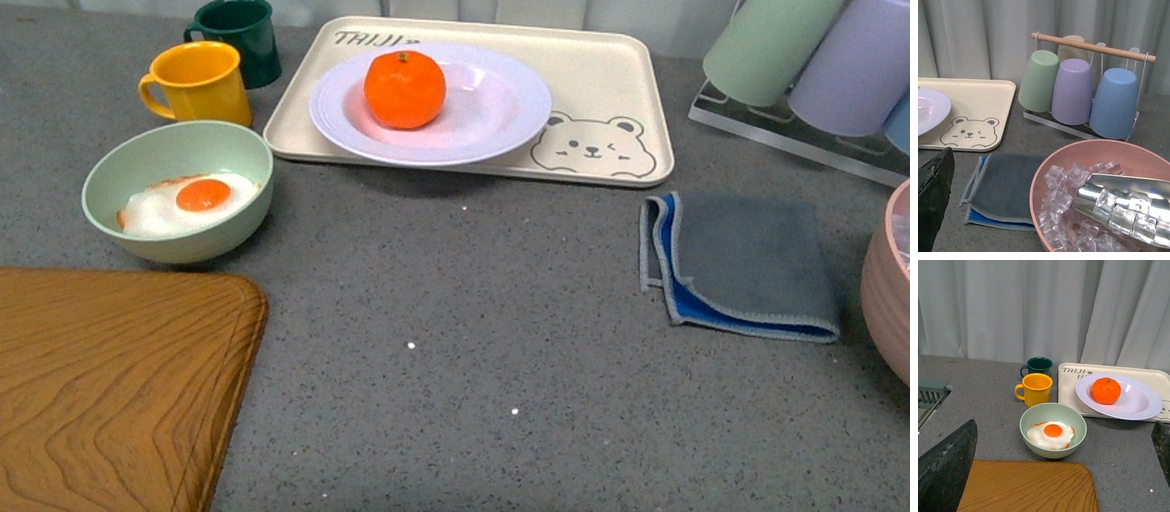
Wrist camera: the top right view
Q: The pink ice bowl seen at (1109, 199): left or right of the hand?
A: Easy: right.
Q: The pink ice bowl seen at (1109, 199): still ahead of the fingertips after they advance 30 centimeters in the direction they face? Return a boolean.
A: False
